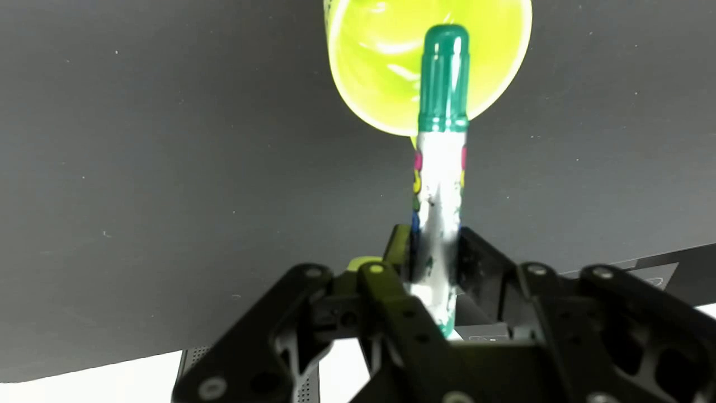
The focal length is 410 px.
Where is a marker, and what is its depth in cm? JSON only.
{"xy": [438, 172], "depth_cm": 15.0}
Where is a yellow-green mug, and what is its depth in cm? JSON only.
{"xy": [376, 28], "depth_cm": 25.2}
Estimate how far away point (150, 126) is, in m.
0.287
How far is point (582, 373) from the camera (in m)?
0.076
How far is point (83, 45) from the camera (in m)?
0.247
